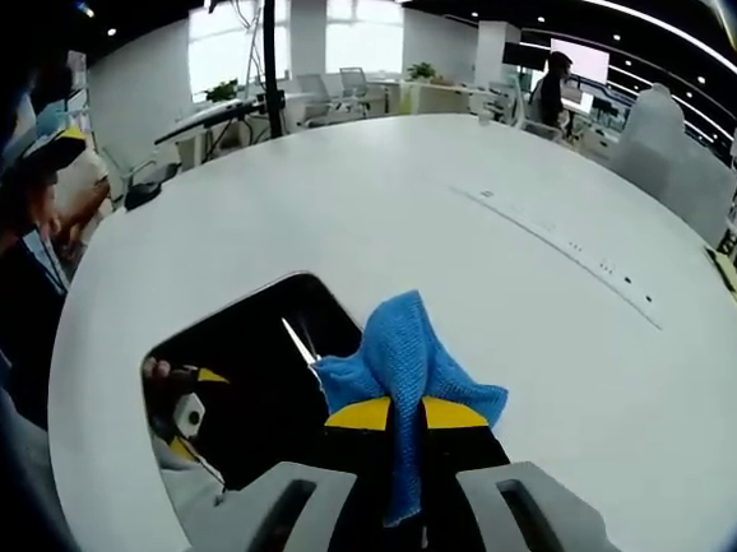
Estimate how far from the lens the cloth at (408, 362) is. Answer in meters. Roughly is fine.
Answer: 0.11 meters.
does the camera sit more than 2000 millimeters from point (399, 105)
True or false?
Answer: True.
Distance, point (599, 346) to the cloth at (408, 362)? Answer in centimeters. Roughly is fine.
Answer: 16 centimeters.
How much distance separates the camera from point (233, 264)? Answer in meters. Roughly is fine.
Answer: 0.22 meters.
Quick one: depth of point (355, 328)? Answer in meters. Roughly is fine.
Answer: 0.16 meters.
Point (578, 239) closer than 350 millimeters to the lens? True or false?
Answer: True.
